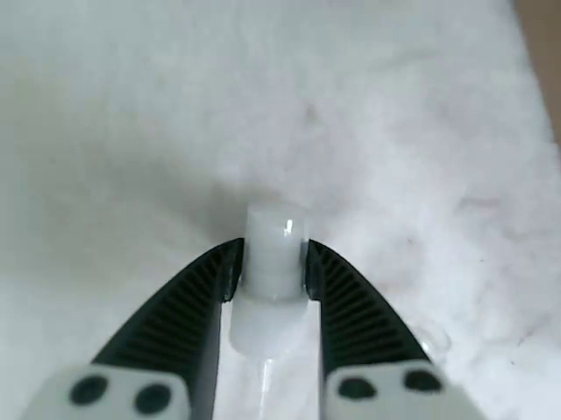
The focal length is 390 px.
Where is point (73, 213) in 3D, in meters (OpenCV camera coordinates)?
(-0.077, 0.001, 0.142)

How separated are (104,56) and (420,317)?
0.145 metres

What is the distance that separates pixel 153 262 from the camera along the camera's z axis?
5.87 inches

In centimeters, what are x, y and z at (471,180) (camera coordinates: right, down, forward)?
(6.4, -1.0, 14.0)

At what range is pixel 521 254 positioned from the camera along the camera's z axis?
0.482ft

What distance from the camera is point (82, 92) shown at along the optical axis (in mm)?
128

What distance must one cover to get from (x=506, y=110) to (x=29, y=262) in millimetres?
179

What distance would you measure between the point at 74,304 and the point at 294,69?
12.2cm

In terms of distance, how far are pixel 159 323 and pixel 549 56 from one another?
13.5cm

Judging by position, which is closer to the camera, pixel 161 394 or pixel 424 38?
pixel 161 394

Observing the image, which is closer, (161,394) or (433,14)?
(161,394)

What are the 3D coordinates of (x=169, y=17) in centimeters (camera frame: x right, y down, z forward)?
(-3.6, -5.9, 12.0)

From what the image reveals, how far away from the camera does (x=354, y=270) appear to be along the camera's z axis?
11.8cm

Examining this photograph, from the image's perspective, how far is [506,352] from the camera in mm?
160

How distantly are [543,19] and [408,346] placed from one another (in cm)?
10.3

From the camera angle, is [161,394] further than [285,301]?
No

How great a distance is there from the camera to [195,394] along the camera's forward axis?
7.9cm

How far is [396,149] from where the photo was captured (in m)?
0.137

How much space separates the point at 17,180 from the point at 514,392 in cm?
20.9

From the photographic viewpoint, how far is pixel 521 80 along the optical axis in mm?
129

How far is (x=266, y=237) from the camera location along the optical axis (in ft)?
0.428
